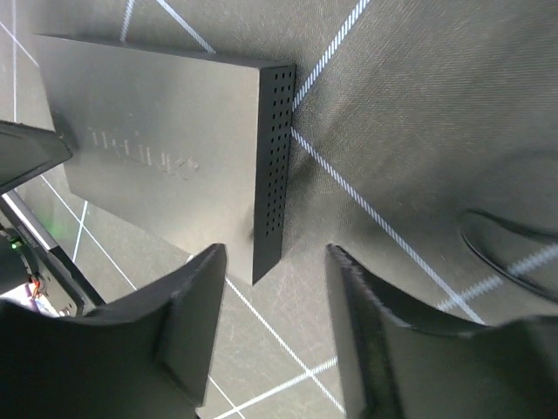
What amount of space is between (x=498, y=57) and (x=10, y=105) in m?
0.36

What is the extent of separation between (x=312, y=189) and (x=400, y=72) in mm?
62

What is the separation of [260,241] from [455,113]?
0.10 metres

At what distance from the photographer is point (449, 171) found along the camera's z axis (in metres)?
0.12

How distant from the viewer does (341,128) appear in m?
0.14

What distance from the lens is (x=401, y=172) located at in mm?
132

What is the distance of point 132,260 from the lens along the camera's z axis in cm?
28.1

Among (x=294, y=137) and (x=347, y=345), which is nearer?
(x=347, y=345)

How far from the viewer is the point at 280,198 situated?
0.16 metres

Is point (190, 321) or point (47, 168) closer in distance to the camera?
point (190, 321)

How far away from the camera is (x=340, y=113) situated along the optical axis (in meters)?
0.14

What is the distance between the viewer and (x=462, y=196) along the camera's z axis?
124 mm

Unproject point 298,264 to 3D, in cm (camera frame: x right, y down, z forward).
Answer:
(1.0, 3.0, 18.1)

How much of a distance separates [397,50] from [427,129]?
30 mm

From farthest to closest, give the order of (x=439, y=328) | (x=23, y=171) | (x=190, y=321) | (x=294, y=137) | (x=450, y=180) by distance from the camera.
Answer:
(x=23, y=171) > (x=294, y=137) > (x=450, y=180) > (x=190, y=321) > (x=439, y=328)

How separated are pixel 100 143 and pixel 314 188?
4.99 inches

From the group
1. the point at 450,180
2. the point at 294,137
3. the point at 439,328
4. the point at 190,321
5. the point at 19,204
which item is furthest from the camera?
the point at 19,204

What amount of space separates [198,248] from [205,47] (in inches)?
3.91

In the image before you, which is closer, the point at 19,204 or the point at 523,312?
the point at 523,312

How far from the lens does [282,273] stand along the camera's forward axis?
0.625 feet

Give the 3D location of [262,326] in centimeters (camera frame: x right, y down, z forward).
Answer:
(-1.1, 7.5, 21.9)

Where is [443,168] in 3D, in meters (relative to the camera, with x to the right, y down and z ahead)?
(0.059, -0.015, 0.124)

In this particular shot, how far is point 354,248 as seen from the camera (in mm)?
158
